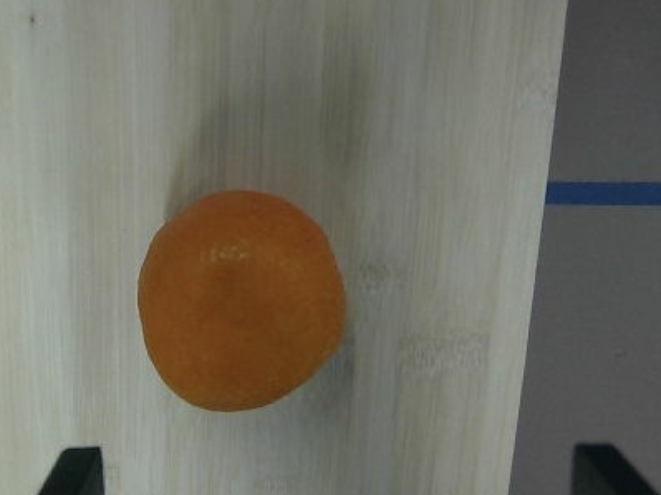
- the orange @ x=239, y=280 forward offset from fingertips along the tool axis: 7.0 centimetres
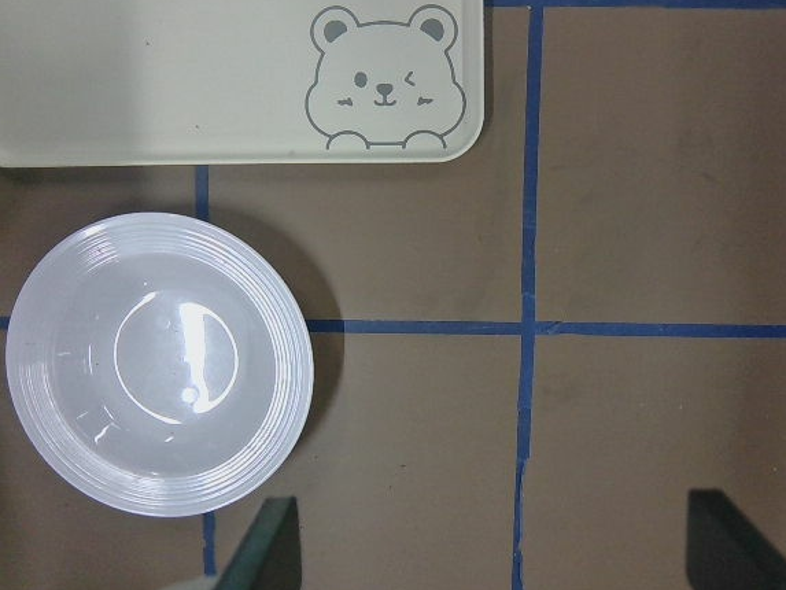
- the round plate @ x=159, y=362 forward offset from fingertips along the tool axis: 32.2 centimetres
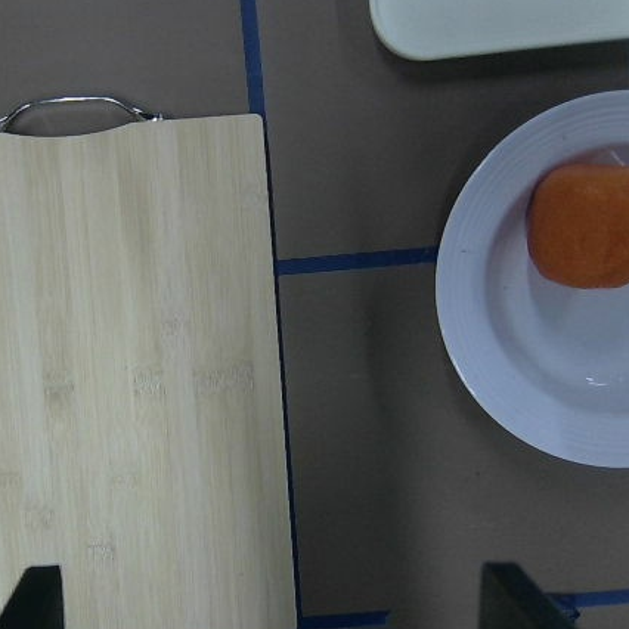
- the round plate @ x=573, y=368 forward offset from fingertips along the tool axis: 27.1 centimetres
